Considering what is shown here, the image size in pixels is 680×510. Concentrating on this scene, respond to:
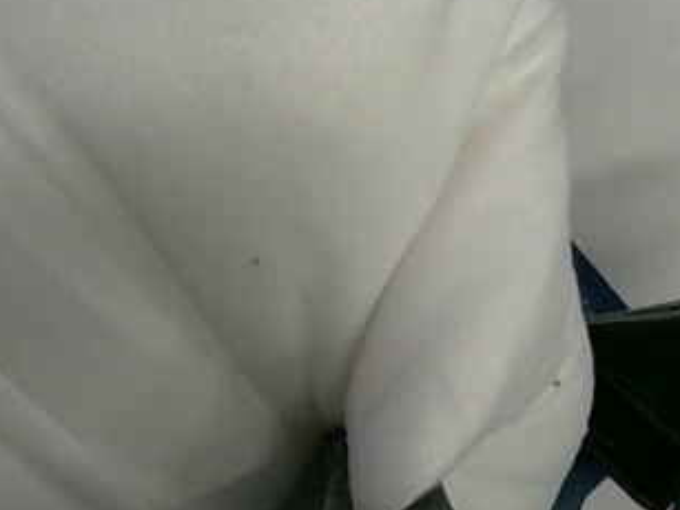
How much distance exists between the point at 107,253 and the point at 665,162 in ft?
1.276

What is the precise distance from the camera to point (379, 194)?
0.404 feet

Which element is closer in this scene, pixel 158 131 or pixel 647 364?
pixel 158 131

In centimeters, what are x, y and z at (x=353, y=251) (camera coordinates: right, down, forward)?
(0.2, 0.0, 12.4)

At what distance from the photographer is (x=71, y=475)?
0.125 meters

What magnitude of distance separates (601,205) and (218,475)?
336 mm

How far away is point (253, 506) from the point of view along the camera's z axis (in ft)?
0.435

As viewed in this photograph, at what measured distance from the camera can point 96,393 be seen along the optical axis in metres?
0.126

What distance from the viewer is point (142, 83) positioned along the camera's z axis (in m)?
0.120

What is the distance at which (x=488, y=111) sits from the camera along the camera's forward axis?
0.130 meters

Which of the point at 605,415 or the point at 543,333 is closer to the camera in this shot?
the point at 543,333

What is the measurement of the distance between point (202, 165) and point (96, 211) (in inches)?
0.65

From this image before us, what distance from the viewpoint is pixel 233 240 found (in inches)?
4.89

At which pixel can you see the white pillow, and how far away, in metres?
(87, 118), 0.122 metres

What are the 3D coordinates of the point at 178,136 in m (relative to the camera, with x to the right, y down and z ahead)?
(-0.021, -0.016, 0.121)

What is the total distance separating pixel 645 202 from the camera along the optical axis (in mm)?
443

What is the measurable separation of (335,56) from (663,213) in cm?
37.2
